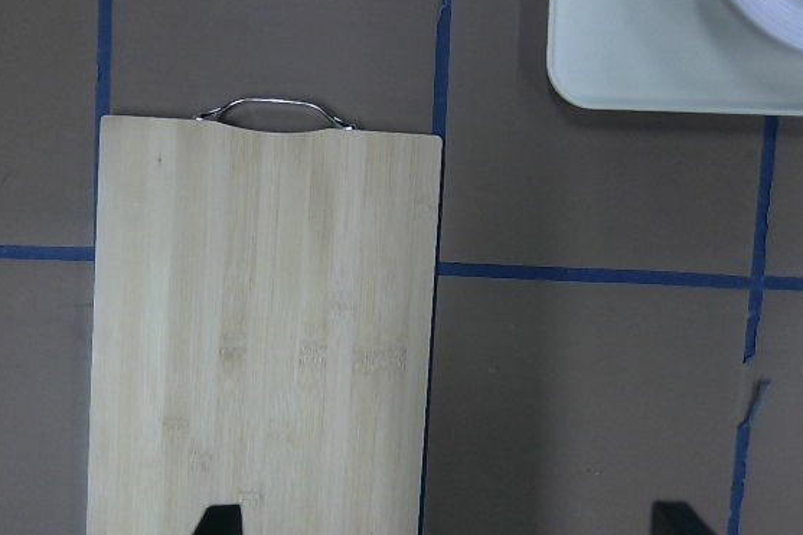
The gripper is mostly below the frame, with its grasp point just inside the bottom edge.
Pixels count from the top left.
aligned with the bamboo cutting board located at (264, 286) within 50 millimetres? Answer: No
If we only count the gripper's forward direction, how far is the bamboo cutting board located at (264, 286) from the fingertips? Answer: 325 millimetres
